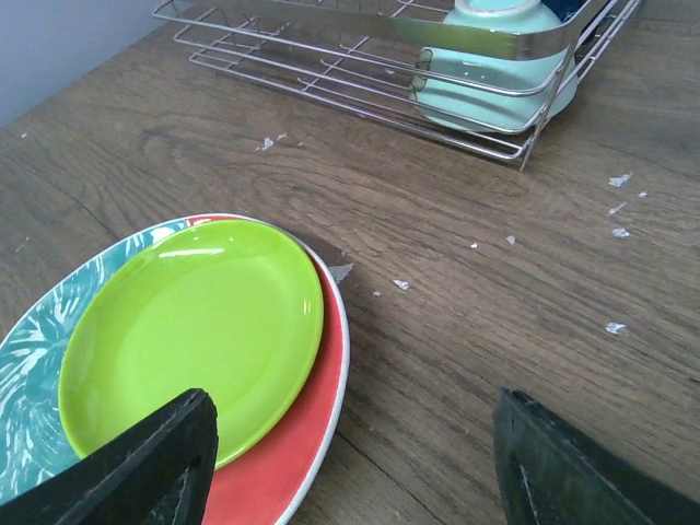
Given pixel (410, 171) and pixel (592, 302), return the one closer to the camera. Pixel (592, 302).
Given pixel (529, 378) and pixel (377, 287), return the one closer to the camera. Pixel (529, 378).
Given pixel (695, 161) and pixel (410, 477), return the one closer to the camera. Pixel (410, 477).
For the log: distance between pixel (377, 287) and pixel (695, 161)? 0.224 metres.
How far off is pixel (112, 217) from whoever took this picture? 0.365 metres.
Please compute the straight-line distance between pixel (112, 217) and pixel (529, 378). 0.345 metres.
